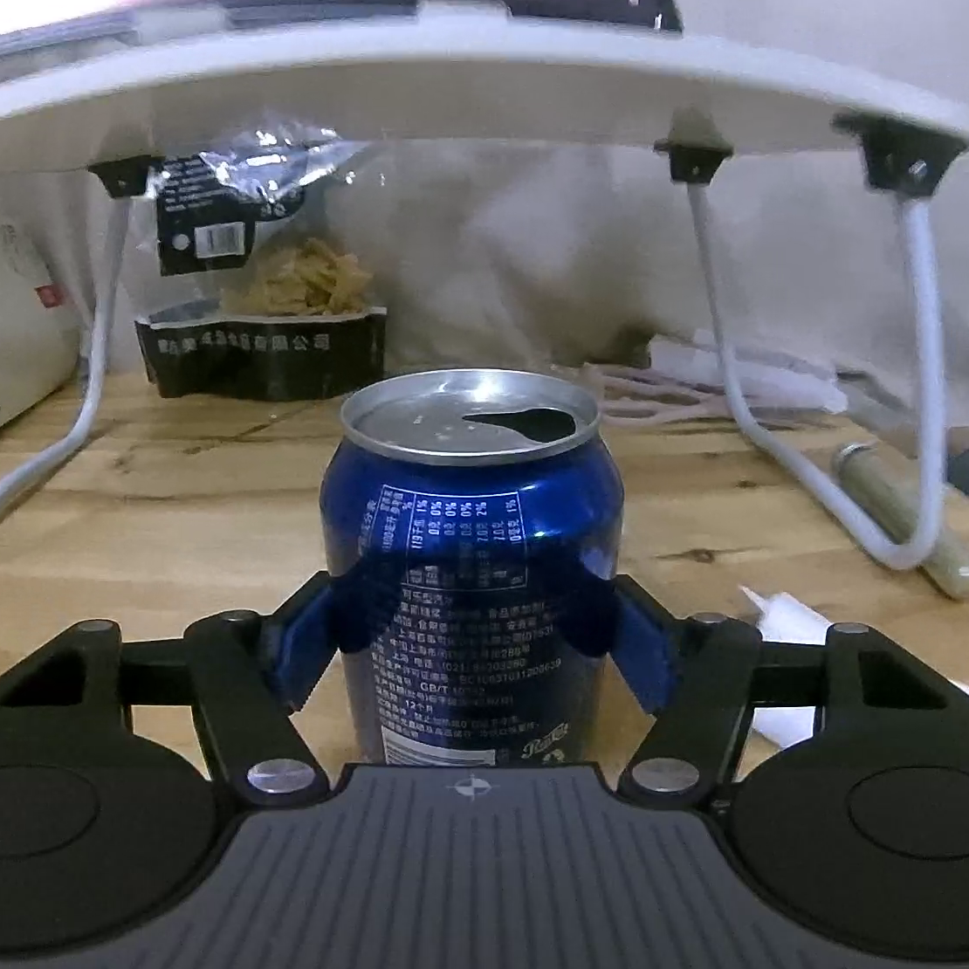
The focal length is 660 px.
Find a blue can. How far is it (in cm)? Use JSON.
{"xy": [470, 491], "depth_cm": 11.3}
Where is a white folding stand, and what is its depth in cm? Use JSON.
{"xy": [440, 73], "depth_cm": 17.4}
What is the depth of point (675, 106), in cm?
21.3
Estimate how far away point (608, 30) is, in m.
0.152
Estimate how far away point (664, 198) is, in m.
0.513
